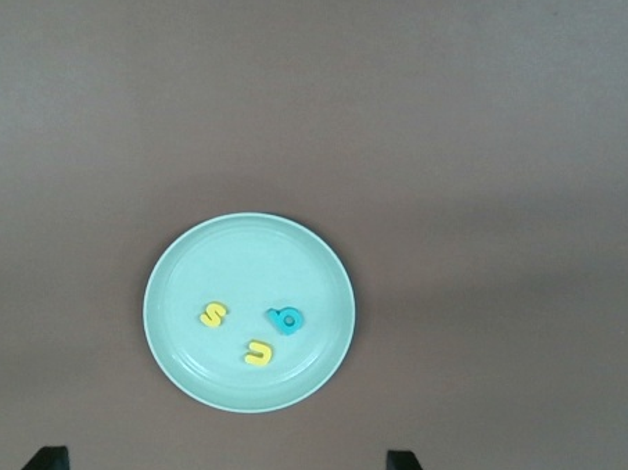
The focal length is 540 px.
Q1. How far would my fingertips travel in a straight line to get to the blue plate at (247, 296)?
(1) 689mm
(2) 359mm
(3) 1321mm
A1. (2) 359mm

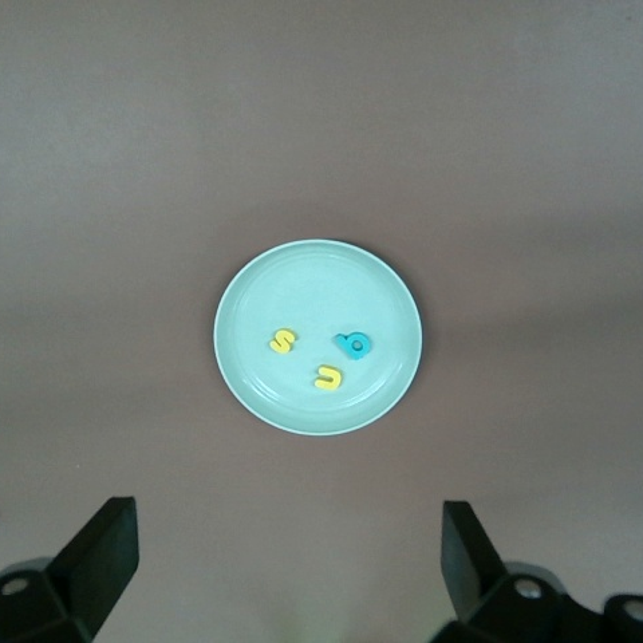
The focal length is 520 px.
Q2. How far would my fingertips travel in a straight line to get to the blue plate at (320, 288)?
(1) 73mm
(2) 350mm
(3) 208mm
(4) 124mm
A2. (2) 350mm

